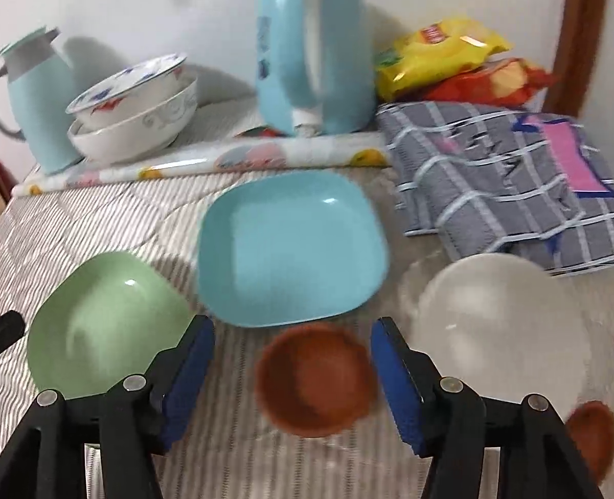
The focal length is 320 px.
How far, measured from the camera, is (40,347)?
18.4 cm

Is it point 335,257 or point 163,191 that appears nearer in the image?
point 335,257

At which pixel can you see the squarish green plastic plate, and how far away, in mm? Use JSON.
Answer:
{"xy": [108, 328], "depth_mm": 217}

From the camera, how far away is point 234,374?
208 mm

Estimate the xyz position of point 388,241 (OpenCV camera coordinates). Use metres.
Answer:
(0.071, -0.007, 0.266)

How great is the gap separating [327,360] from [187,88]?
13.21 inches

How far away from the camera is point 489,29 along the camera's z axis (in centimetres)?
26.6

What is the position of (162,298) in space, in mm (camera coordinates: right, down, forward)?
(-107, 37, 215)

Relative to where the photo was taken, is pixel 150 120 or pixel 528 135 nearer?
pixel 528 135

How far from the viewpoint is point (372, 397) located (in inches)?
6.59

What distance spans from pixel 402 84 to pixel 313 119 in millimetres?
124

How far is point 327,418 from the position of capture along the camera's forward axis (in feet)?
0.56

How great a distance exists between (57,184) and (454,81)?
55.6 centimetres

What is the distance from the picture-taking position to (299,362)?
0.20 meters

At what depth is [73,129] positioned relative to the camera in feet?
1.06

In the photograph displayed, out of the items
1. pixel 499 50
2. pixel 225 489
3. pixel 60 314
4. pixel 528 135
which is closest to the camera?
pixel 225 489

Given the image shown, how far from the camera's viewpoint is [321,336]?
0.637 ft

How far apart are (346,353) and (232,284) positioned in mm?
105
